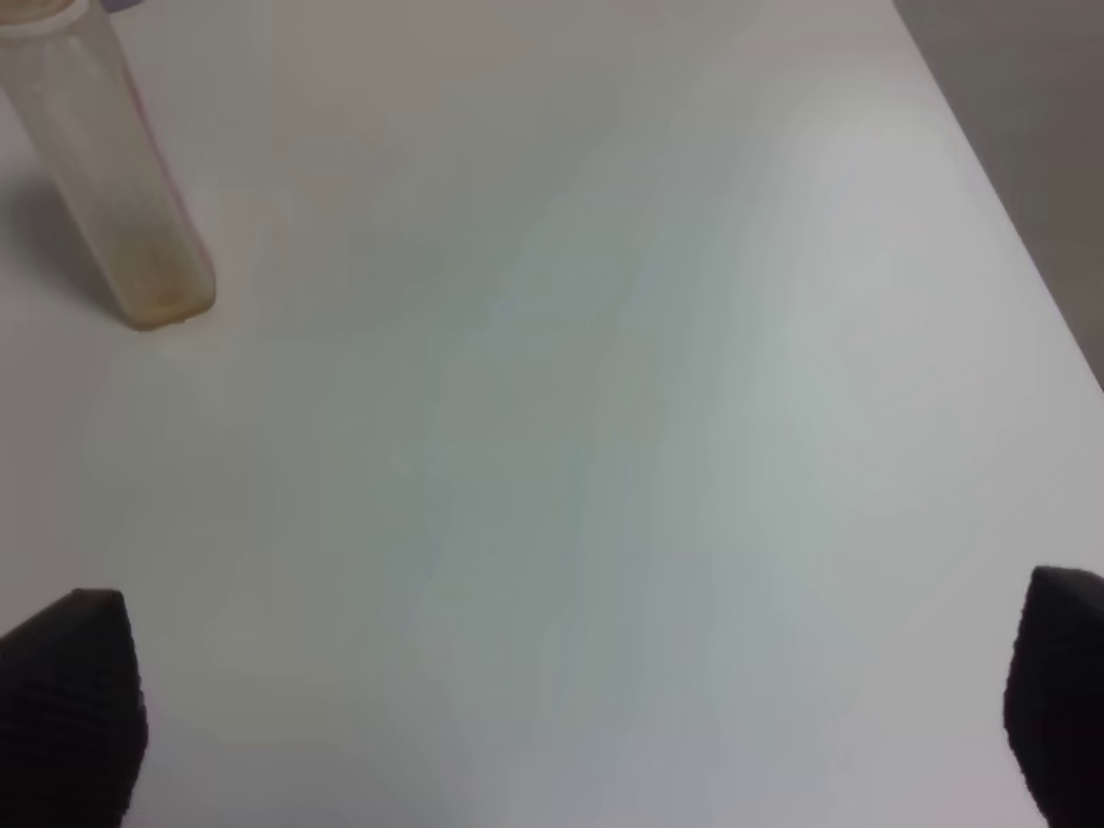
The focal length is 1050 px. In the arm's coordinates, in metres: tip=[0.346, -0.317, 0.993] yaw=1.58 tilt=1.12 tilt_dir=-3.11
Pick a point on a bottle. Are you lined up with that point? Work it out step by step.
Bottle: pixel (66, 81)
Spot straight below the gripper: below the image
Offset right in the image ≈ -0.166 m
Offset up in the image ≈ 0.271 m
Image right, in the arm's axes = (cos(yaw), sin(yaw)) = (cos(1.58), sin(1.58)) = (-0.009, 1.000)
Image up, in the arm's axes = (-sin(yaw), cos(yaw)) = (-1.000, -0.009)
Move = offset right × image right + offset up × image up = -0.166 × (-0.009, 1.000) + 0.271 × (-1.000, -0.009) = (-0.270, -0.168) m
Goal = tip + move = (0.346, -0.317) + (-0.270, -0.168) = (0.076, -0.485) m
Distance to move = √((-0.270)² + (-0.168)²) = 0.318 m
Lined up (within 0.02 m)? 0.318 ≥ 0.02, so no
